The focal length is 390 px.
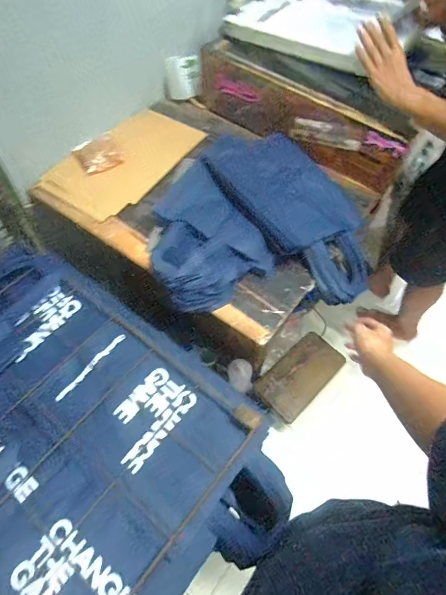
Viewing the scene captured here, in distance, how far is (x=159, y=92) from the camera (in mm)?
1121

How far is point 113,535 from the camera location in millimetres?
542

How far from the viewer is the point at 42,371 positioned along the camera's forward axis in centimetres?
66.9

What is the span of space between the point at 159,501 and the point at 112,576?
0.11 metres

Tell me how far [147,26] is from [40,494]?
1140 mm

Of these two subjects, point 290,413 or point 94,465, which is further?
point 290,413

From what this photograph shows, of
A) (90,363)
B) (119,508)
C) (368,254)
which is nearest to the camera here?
(119,508)

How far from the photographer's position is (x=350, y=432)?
1.30 metres

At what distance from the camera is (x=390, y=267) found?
5.194ft

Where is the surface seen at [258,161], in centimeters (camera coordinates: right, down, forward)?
(8.6, -33.1, 93.7)

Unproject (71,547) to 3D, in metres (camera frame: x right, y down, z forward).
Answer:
(-0.209, 0.345, 0.531)

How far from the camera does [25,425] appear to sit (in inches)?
24.27

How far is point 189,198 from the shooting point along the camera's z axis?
905 mm

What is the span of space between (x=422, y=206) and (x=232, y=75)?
80.5 centimetres

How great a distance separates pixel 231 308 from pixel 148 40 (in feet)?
2.70

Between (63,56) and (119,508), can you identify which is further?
(63,56)

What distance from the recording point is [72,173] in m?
0.95

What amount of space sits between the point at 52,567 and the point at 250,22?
123.9cm

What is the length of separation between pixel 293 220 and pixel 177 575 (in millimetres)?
680

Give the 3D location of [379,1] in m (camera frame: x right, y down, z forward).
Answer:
(0.416, -0.786, 1.024)

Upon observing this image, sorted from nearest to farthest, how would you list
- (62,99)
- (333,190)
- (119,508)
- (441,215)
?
(119,508)
(333,190)
(62,99)
(441,215)

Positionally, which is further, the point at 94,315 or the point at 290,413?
the point at 290,413

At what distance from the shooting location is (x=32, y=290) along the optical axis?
753 millimetres
